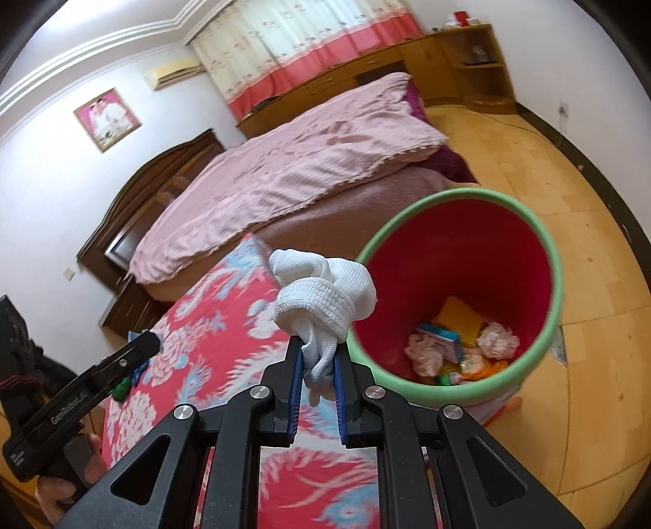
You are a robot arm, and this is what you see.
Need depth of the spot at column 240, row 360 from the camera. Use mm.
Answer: 267 millimetres
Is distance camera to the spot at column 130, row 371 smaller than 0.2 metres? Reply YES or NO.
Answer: YES
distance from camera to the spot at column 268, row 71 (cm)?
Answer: 231.1 centimetres
